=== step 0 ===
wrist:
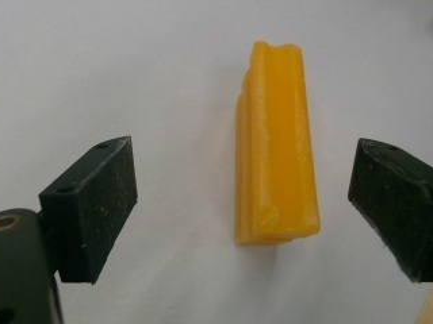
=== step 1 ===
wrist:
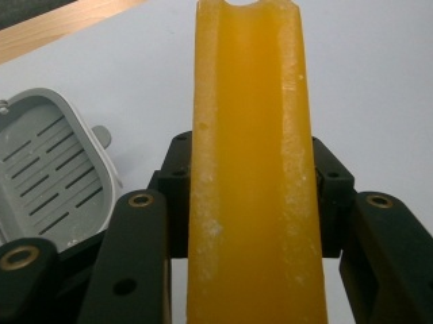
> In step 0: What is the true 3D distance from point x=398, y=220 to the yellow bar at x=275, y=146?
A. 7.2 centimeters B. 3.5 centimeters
A
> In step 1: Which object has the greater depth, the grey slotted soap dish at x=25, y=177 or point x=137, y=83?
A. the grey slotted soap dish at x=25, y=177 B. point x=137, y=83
B
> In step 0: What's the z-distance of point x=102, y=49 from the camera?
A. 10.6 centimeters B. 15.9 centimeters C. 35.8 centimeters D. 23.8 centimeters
D
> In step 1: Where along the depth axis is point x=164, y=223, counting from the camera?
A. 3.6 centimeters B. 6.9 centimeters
B
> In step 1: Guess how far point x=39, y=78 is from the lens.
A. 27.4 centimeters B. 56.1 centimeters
A
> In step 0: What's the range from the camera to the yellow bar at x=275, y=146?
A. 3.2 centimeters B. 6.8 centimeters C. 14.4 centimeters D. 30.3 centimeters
C
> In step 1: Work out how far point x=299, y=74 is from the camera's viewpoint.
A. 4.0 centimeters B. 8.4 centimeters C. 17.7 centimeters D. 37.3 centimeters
B
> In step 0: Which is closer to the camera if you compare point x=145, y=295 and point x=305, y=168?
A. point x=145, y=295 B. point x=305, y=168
B
